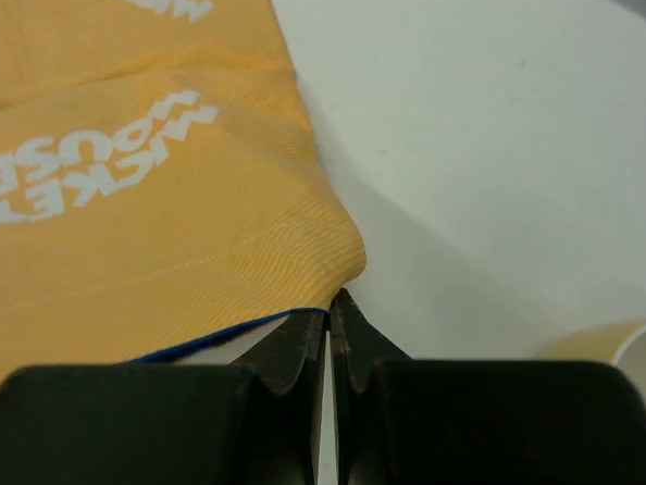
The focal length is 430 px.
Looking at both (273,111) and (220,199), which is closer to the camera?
(220,199)

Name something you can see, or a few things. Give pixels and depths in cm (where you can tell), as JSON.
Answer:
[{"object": "cloth", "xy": [146, 194], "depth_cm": 23.5}, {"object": "yellow cup", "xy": [624, 351]}]

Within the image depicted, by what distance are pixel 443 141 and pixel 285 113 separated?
0.369ft

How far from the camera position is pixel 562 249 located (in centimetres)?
28.2

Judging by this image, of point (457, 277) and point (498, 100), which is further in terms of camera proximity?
point (498, 100)

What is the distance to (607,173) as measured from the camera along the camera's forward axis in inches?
11.51

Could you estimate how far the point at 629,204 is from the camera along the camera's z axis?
0.29 m

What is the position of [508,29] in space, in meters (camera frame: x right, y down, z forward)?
(0.141, -0.162, 0.319)

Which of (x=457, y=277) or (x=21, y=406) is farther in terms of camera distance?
(x=457, y=277)

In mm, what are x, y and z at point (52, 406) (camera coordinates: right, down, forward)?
(-21, 12, 33)

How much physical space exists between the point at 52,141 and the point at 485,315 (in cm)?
29.0

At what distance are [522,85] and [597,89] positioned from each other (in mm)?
55

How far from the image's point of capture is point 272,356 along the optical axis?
8.5 cm

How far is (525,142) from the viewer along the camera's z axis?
0.30 m

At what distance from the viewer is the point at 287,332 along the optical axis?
0.328 feet

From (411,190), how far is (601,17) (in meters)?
0.21

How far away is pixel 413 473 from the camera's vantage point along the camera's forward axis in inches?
1.39

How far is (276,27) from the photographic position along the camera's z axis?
32.4 cm
